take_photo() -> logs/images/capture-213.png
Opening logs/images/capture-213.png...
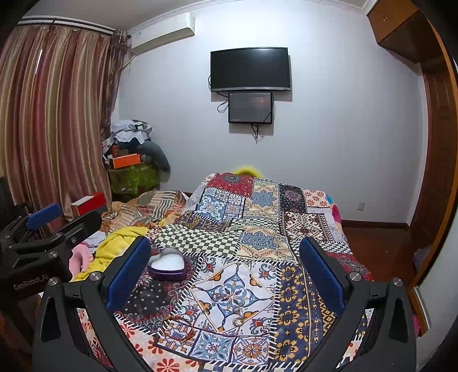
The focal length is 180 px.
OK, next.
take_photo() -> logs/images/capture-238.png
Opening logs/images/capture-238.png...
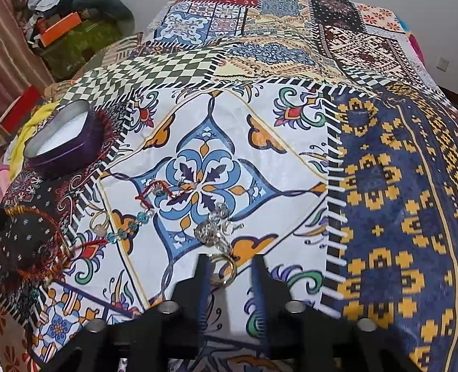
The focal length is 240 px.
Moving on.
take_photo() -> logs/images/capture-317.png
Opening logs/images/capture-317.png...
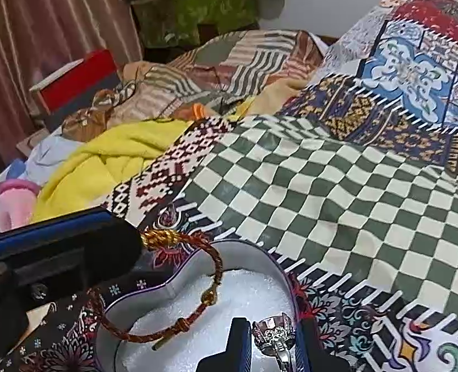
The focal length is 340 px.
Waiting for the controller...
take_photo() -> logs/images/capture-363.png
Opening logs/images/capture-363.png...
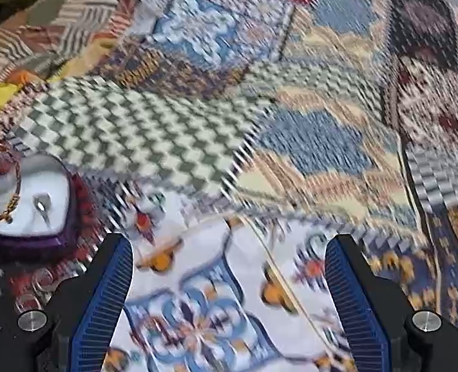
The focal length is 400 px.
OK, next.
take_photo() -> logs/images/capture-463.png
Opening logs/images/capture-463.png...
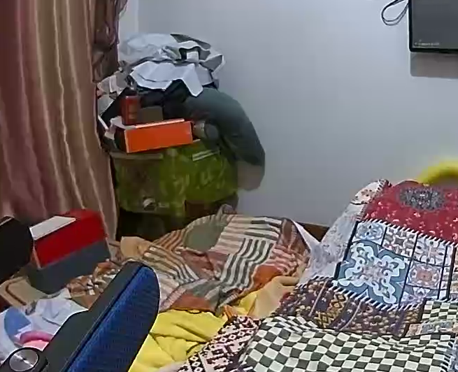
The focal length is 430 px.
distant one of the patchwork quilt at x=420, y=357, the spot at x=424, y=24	The spot at x=424, y=24
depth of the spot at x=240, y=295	110.4 centimeters
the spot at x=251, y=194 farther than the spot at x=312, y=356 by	163.8 centimeters
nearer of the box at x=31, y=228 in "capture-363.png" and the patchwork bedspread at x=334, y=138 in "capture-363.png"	The box
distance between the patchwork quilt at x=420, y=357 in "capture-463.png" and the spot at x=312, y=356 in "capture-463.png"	13.6 centimeters
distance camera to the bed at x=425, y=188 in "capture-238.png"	10.4 centimeters
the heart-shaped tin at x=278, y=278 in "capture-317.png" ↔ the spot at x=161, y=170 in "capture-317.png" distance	16.8 centimeters
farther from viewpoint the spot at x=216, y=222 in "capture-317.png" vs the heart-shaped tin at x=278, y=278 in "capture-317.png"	The spot at x=216, y=222 in "capture-317.png"
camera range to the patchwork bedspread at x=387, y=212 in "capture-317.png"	18.6 centimeters
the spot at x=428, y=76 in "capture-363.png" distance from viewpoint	58.2 centimeters
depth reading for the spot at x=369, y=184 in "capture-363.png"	35.9 centimeters
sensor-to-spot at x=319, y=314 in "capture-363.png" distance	27.0 centimeters
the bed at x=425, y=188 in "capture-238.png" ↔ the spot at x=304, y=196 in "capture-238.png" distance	8.3 centimeters
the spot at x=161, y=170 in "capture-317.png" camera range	29.5 centimeters
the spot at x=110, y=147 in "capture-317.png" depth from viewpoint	40.4 centimeters
